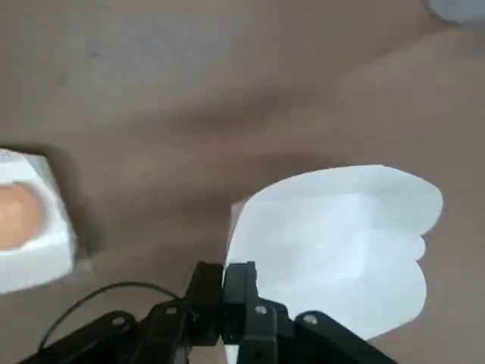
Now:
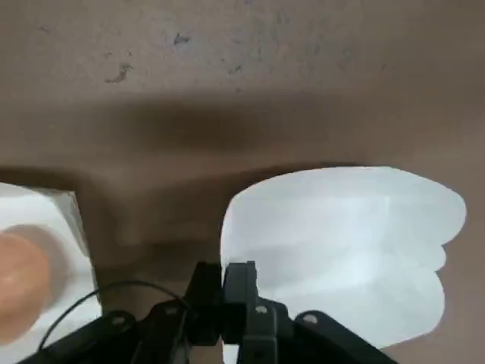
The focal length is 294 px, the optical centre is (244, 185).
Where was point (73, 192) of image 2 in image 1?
[45, 157]
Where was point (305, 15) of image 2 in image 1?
[171, 25]
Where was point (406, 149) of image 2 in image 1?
[267, 107]
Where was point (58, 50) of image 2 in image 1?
[20, 68]
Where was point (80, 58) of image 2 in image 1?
[34, 72]
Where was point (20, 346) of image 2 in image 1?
[27, 255]
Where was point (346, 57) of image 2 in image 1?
[206, 48]
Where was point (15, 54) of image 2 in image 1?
out of view
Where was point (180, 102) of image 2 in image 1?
[101, 92]
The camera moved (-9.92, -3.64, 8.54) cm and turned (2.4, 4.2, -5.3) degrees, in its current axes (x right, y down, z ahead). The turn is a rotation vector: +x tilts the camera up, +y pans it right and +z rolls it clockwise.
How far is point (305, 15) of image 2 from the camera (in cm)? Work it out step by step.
Match in image 1: (171, 25)
Lens distortion: small
Corrected for the turn = (171, 25) rotated by (-2.4, -4.2, 5.3) degrees = (164, 31)
Disparity in x = 164 − 305 = -141 px
Pixels from centre = 164 − 244 = -80 px
Depth = (focal length × move right − pixels from centre × move ahead) / disparity = (294 × (-9.92) − (-80) × 8.54) / (-141) = (-2916.48 − (-683.2)) / (-141) = -2233.28 / (-141) = 15.8 cm
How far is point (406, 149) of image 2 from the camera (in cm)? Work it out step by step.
Match in image 1: (267, 107)
Lens distortion: small
Corrected for the turn = (267, 107) rotated by (-2.4, -4.2, 5.3) degrees = (252, 122)
Disparity in x = 252 − 406 = -154 px
Pixels from centre = 252 − 244 = 8 px
Depth = (focal length × move right − pixels from centre × move ahead) / disparity = (294 × (-9.92) − 8 × 8.54) / (-154) = (-2916.48 − 68.32) / (-154) = -2984.8 / (-154) = 19.4 cm
